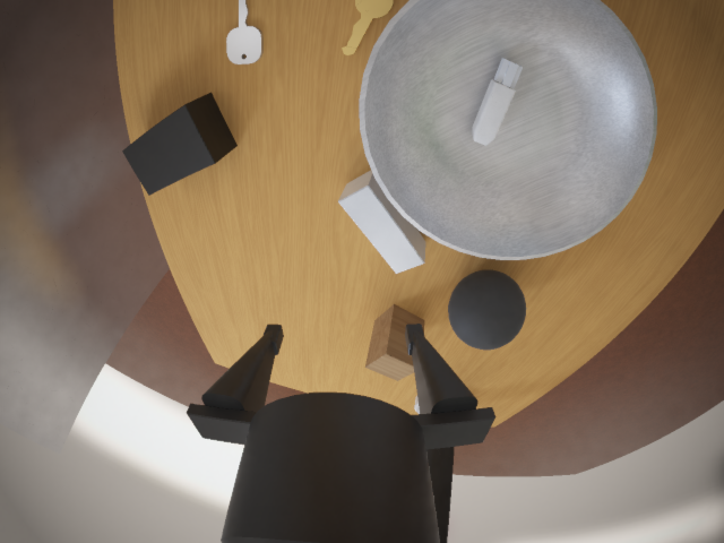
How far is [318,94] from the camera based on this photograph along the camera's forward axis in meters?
0.177

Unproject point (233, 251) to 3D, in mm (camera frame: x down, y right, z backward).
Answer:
(-20, -133, -298)

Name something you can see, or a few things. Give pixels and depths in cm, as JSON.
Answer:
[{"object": "plug", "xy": [496, 102], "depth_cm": 14.5}, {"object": "block", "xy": [382, 223], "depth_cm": 20.8}, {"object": "bowl", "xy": [543, 140], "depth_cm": 16.3}, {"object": "key", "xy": [365, 19], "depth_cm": 13.6}, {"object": "ball", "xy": [487, 309], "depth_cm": 20.9}]

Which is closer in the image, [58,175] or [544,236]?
[544,236]

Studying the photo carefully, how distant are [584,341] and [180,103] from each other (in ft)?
1.568

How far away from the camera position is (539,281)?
0.818 feet

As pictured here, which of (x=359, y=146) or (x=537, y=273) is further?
(x=537, y=273)

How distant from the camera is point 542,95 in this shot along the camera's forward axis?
14.3cm

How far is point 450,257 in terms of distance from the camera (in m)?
0.252

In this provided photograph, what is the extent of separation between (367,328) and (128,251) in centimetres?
54.2

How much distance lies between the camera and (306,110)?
0.186 metres

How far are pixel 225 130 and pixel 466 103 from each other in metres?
0.170

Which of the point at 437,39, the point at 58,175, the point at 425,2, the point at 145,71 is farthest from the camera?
the point at 58,175

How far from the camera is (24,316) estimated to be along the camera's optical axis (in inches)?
10.47

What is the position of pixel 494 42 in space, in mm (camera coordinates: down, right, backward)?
(-130, 76, -129)

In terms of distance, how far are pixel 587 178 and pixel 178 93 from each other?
30.7cm

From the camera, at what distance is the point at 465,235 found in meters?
0.197

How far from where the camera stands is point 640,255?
0.201 m
